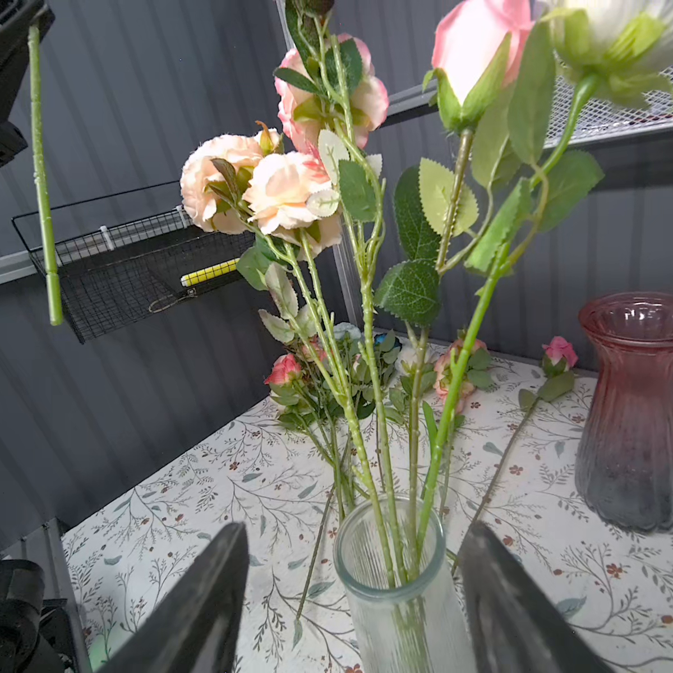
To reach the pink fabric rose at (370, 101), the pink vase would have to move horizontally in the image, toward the left.
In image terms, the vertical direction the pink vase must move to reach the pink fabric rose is up.
